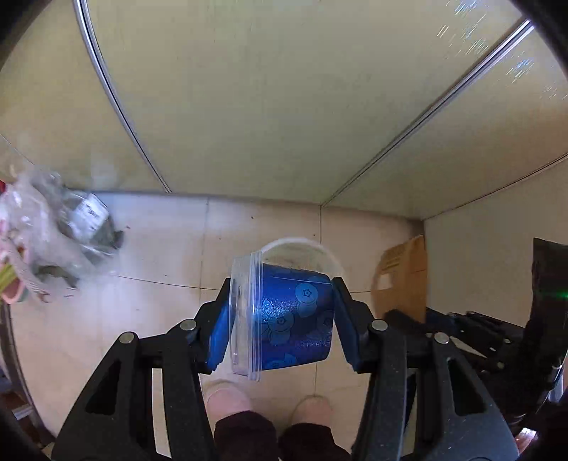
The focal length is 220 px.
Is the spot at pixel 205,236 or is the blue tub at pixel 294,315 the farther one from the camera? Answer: the spot at pixel 205,236
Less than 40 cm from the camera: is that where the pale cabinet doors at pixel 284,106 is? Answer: yes
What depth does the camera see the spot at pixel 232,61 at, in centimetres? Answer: 14.6 cm
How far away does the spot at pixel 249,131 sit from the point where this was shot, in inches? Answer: 9.9 in
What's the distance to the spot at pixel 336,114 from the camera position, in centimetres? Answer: 21.5 cm
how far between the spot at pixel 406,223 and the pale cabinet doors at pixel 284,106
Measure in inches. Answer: 20.8 in
